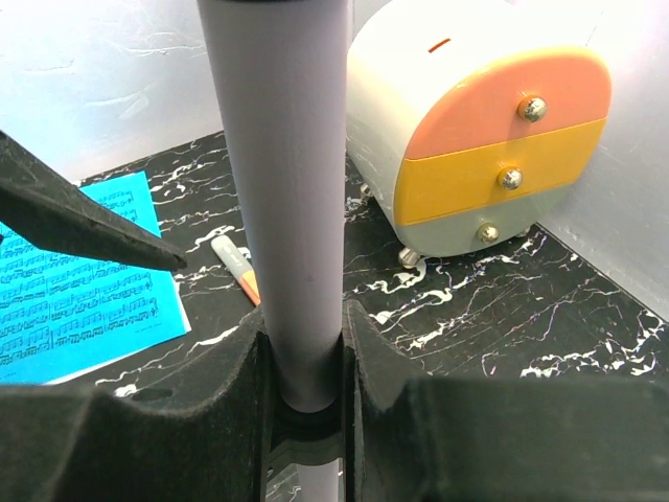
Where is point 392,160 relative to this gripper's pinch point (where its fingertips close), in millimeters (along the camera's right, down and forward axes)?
(61, -102, 266)

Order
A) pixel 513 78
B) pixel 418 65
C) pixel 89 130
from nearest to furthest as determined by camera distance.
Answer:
pixel 513 78
pixel 418 65
pixel 89 130

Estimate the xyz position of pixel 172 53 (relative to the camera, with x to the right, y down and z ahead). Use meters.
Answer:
(-0.226, -0.276, 0.633)

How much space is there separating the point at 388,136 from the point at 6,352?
1.455 feet

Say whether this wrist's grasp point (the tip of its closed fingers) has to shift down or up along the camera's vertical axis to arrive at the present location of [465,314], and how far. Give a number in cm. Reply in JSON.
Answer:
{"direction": "down", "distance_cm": 5.0}

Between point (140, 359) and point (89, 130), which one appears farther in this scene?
point (89, 130)

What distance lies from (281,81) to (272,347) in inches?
2.89

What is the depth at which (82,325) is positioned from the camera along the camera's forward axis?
0.482 m

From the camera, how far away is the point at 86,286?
1.697 feet

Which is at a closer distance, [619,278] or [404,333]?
[404,333]

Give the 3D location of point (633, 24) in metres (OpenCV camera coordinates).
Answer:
(0.287, -0.216, 0.432)

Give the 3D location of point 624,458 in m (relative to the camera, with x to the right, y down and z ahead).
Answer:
(0.020, 0.014, 0.030)

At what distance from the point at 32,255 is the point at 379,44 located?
0.475m

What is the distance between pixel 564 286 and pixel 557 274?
18 millimetres

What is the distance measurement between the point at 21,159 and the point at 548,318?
49.1 cm

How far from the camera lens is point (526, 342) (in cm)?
47.2

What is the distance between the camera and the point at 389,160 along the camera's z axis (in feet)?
1.372

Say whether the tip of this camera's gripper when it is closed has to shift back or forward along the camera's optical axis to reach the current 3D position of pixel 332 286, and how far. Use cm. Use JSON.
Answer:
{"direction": "back", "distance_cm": 5.6}

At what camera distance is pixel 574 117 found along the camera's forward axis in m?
0.421

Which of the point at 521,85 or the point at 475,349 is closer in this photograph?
the point at 521,85

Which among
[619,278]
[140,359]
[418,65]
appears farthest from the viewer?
[619,278]

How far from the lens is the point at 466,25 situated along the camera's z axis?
0.394 metres

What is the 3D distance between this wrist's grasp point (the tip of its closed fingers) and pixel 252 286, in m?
0.363

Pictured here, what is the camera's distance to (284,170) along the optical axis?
0.070m

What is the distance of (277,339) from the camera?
0.340ft

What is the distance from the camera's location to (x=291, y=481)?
38.4 centimetres

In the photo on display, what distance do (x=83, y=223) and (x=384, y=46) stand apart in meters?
0.358
